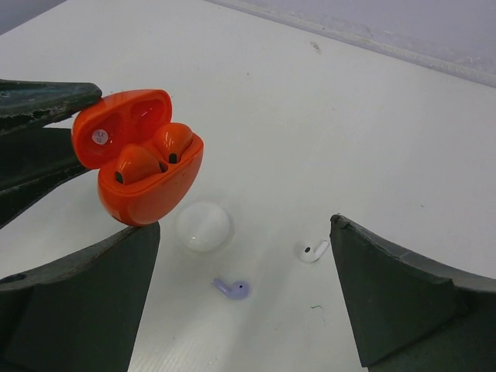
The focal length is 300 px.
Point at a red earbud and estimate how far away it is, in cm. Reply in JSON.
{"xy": [173, 139], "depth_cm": 11.7}
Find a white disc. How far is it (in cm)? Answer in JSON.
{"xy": [202, 226], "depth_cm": 28.7}
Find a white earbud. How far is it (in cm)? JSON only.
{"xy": [308, 255], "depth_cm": 27.1}
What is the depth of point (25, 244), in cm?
28.2
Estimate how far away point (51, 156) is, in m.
0.11
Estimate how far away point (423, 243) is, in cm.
28.6
